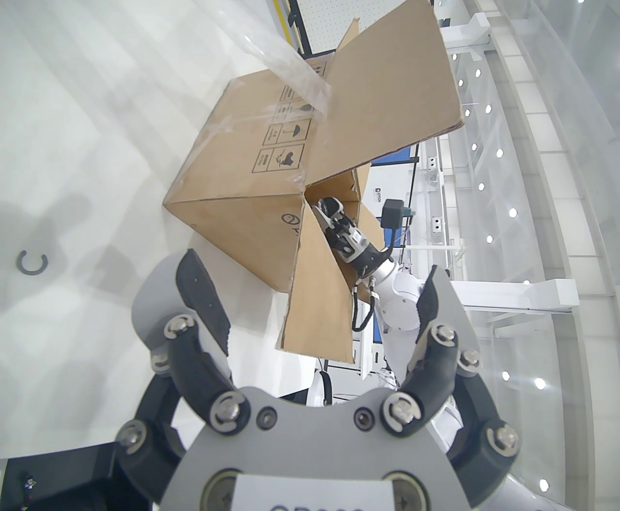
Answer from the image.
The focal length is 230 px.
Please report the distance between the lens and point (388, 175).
131.7 inches
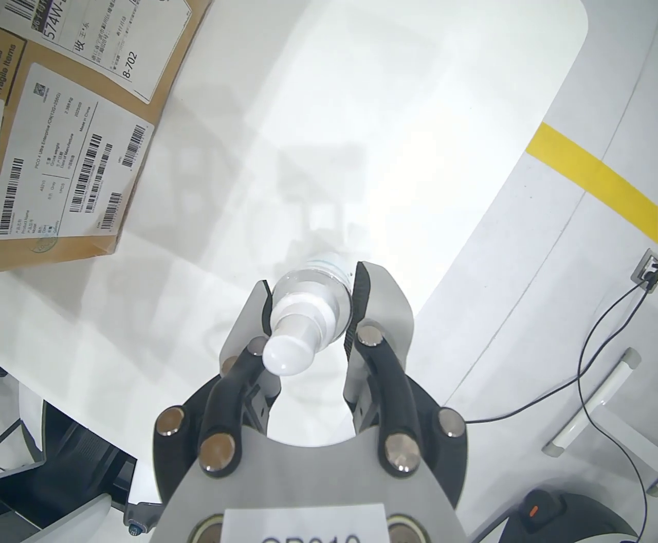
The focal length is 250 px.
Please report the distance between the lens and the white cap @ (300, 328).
3.1 inches
